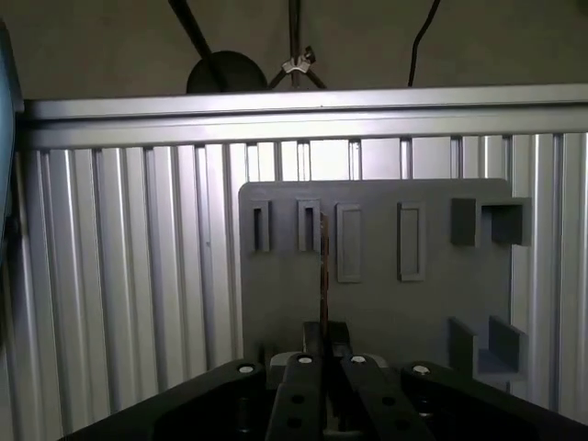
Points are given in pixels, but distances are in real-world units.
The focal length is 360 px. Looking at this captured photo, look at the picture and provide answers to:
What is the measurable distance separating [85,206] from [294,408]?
25.7cm

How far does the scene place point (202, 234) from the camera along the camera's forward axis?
0.925ft

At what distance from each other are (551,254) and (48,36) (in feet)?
4.636

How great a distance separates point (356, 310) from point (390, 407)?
193 mm

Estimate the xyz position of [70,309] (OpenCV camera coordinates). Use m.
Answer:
(-0.177, 0.067, 0.284)

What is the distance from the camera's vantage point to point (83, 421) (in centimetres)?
29.0

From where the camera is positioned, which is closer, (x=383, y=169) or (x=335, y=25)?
(x=383, y=169)

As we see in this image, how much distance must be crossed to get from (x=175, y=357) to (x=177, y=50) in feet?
3.534

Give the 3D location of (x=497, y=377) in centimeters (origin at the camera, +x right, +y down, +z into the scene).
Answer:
(13.9, 10.5, 24.6)

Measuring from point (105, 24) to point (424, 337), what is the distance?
50.74 inches

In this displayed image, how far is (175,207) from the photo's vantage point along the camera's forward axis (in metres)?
0.280

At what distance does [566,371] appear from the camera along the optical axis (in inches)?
11.39

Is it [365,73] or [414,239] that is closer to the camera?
[414,239]

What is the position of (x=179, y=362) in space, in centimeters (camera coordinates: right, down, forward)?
(-9.2, 11.0, 28.8)

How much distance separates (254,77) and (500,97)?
85.0 cm

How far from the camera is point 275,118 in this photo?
0.277m

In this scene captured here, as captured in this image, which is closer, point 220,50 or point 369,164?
point 369,164

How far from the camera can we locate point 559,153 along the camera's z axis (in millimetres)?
280

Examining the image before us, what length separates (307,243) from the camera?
0.864 feet

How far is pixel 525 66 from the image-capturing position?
43.44 inches

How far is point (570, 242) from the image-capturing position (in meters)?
0.283
